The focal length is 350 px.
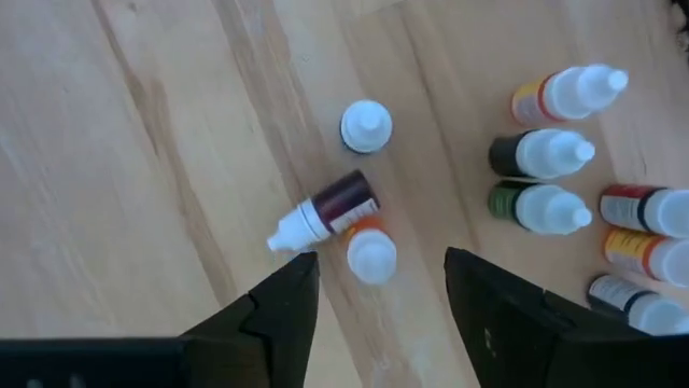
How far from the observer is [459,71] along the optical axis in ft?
0.49

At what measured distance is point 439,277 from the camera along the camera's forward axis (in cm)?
15.6

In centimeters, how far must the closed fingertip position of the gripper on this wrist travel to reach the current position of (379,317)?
5.9

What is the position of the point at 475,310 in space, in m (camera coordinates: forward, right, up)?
(0.087, 0.032, -0.028)

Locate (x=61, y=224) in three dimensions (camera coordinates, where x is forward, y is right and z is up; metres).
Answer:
(0.150, -0.124, -0.011)

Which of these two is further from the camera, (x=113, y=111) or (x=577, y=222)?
(x=113, y=111)

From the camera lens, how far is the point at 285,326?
0.07 m

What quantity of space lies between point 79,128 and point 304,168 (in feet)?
0.32

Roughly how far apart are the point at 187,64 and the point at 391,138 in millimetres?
91

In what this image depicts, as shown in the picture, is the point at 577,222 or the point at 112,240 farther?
the point at 112,240

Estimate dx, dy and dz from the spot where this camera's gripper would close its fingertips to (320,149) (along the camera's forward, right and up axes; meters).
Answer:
(0.040, -0.022, 0.040)

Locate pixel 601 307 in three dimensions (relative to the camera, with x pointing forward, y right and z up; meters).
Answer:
(0.149, 0.110, -0.047)

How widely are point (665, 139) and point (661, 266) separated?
62 mm

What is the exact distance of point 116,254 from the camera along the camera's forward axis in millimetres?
152

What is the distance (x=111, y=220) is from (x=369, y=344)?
12.6cm

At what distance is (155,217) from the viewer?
0.15m

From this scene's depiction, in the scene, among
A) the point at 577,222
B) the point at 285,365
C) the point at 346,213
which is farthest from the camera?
the point at 346,213

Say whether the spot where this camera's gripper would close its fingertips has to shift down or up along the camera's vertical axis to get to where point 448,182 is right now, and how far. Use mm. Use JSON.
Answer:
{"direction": "up", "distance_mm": 26}

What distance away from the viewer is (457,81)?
14.9 centimetres

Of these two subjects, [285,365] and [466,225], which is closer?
[285,365]

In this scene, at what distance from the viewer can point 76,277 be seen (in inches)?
5.99

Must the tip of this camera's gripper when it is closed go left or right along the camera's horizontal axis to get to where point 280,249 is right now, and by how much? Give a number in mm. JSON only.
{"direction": "left", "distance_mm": 38}

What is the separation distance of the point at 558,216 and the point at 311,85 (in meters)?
0.10

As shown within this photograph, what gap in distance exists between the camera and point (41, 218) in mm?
150

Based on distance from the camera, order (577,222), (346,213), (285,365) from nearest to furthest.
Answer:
1. (285,365)
2. (577,222)
3. (346,213)

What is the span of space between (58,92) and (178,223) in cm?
7.4

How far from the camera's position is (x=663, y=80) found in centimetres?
15.1
